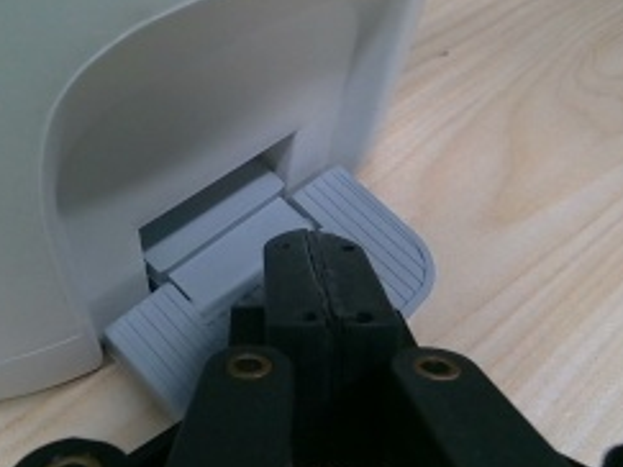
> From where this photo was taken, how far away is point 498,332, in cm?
Approximately 13.2 centimetres.
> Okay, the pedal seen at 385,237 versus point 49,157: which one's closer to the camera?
Point 49,157.
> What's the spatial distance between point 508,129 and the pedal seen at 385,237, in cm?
Approximately 7.5 centimetres.
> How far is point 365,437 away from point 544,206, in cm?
Approximately 10.7 centimetres.
